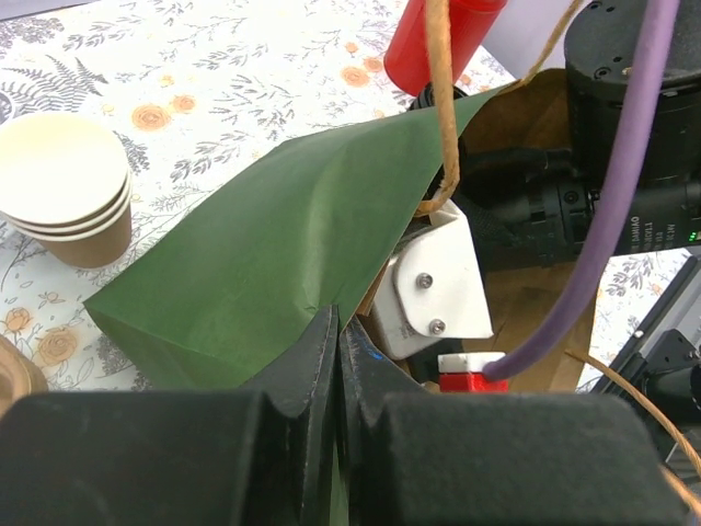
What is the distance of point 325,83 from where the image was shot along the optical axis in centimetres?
54.5

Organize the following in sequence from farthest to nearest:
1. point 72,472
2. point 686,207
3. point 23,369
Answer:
1. point 23,369
2. point 686,207
3. point 72,472

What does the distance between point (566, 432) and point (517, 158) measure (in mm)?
201

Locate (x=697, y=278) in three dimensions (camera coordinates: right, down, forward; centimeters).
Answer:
(48.5, 1.6, 57.9)

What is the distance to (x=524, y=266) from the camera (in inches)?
8.68

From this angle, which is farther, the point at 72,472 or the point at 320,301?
the point at 320,301

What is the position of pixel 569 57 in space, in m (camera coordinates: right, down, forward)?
(0.078, -0.072, 0.146)

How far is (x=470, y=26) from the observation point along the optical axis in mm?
486

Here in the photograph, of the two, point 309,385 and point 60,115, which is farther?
point 60,115

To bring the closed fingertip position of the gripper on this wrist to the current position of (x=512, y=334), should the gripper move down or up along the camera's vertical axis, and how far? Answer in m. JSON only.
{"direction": "down", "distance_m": 0.020}

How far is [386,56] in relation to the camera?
58.2 cm

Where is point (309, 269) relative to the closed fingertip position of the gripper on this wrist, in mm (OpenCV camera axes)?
(-10, -17, 3)

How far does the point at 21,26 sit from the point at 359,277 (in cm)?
54.8

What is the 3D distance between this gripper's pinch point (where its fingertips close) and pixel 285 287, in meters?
0.022

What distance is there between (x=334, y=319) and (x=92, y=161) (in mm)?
259

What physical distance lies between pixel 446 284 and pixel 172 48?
1.628 feet

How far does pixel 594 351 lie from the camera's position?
483 millimetres

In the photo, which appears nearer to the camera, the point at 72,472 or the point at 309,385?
the point at 72,472

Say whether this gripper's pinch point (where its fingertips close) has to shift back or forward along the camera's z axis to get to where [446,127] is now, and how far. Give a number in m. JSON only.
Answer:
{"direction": "back", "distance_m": 0.018}

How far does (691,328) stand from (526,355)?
22.04 inches

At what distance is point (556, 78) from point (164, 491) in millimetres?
209

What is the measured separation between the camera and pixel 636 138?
10.7 centimetres

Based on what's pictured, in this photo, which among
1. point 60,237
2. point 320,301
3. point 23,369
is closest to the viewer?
point 320,301

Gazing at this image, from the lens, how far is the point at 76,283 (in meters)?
0.368

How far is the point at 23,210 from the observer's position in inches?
10.61

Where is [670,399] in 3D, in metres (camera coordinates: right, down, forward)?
(0.342, 0.138, 0.441)

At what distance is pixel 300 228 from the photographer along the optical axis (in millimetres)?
163
